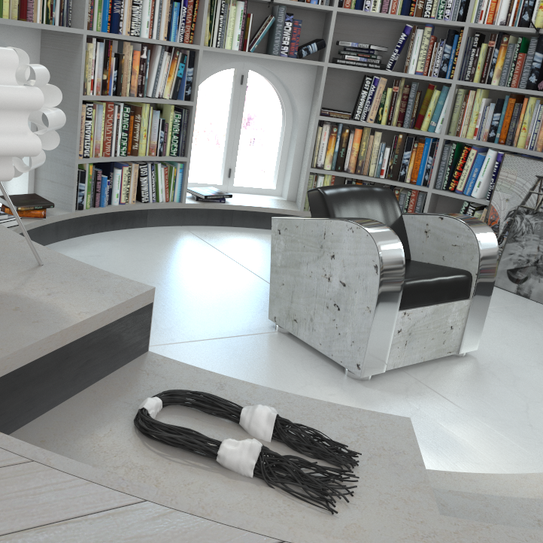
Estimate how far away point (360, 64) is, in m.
4.94
